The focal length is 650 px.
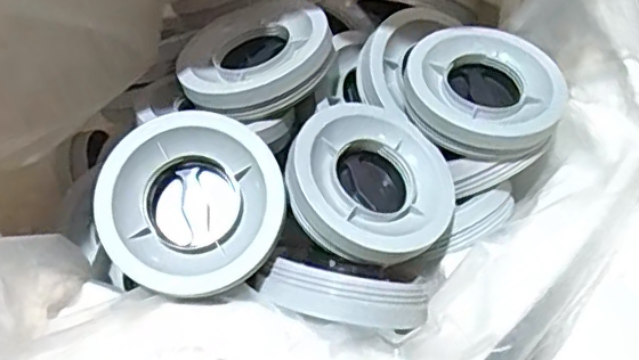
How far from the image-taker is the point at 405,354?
46.7 centimetres

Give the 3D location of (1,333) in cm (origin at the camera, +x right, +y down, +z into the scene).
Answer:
(-21.1, 10.2, 43.2)

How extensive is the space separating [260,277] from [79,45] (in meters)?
0.22

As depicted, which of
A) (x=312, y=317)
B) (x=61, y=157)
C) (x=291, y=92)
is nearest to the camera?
(x=312, y=317)

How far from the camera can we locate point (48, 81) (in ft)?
1.54

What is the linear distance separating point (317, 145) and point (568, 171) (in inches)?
9.18

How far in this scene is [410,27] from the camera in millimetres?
580

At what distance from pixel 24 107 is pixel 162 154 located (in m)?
0.10

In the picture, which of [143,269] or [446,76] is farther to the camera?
[446,76]

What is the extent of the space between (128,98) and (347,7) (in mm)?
243

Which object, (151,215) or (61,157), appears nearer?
(151,215)

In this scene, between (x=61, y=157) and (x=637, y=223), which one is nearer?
(x=637, y=223)

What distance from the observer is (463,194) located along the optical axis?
54.6cm

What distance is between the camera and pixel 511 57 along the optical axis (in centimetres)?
55.7

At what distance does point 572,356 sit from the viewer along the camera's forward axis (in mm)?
500

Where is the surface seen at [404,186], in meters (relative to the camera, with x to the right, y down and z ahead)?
(0.068, 0.005, 0.523)

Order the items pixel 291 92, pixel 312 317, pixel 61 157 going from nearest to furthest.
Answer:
pixel 312 317, pixel 291 92, pixel 61 157

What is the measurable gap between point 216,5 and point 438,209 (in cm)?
28.6

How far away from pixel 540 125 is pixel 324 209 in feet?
0.62

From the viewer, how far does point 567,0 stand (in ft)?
1.78

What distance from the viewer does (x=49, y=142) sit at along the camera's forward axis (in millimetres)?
500

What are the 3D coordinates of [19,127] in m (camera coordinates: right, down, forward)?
(-0.220, -0.039, 0.477)

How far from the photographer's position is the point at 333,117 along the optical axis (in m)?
0.52
